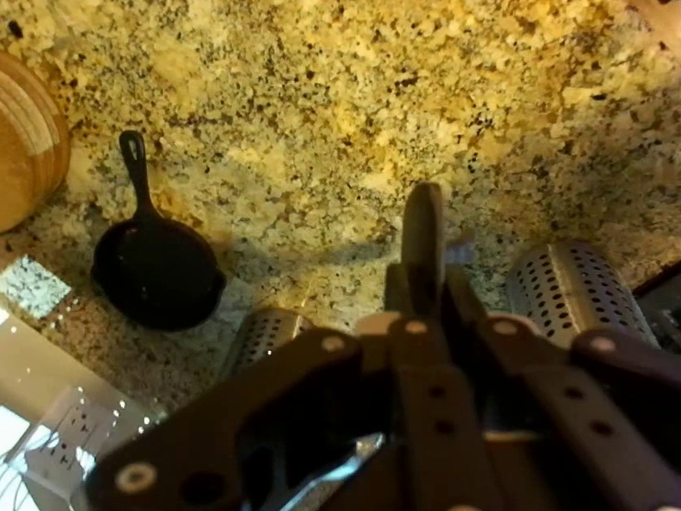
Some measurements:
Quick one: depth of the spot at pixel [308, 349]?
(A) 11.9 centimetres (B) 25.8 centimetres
A
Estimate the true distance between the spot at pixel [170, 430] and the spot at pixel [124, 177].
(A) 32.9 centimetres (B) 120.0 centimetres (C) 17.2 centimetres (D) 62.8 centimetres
D
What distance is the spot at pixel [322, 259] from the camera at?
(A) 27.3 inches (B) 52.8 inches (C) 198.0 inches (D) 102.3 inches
A
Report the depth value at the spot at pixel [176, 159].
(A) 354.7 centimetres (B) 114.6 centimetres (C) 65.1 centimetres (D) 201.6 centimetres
C
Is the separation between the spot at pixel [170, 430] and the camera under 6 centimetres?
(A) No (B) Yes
A
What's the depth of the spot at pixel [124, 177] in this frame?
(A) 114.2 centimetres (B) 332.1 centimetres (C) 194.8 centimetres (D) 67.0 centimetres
D
